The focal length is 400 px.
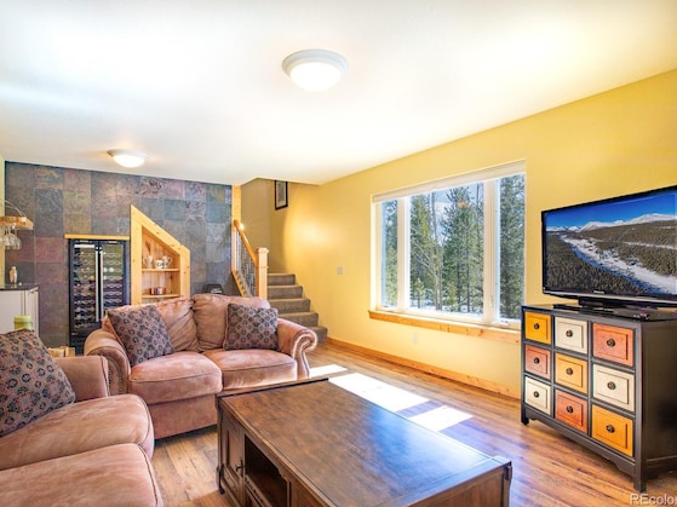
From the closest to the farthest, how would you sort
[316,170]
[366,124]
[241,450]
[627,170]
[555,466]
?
1. [241,450]
2. [555,466]
3. [627,170]
4. [366,124]
5. [316,170]

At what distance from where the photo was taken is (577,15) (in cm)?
209

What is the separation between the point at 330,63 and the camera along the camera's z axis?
2.40m

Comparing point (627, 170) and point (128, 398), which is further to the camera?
point (627, 170)

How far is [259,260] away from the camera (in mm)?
5783

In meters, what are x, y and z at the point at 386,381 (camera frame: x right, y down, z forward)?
(0.48, 1.30, 4.09)

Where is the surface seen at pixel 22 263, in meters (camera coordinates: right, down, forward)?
(-4.12, 0.13, 5.06)

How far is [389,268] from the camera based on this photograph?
5.19m

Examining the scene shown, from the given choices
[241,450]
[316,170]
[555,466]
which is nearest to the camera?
[241,450]

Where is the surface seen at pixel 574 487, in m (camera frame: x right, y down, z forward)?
(1.28, 1.27, 2.26)

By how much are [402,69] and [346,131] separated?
1.24 meters

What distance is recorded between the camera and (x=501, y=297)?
3909mm

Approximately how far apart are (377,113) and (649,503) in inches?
118

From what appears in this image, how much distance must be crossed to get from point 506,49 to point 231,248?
16.9ft

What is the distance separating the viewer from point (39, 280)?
5146mm

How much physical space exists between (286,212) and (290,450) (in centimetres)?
633

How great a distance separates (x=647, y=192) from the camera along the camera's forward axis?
243 cm

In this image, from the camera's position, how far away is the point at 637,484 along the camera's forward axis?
2.24 m

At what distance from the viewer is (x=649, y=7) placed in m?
2.06

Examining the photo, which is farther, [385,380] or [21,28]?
[385,380]

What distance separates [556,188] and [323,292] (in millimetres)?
3721

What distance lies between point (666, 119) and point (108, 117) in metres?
4.25

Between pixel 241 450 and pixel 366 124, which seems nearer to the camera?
pixel 241 450
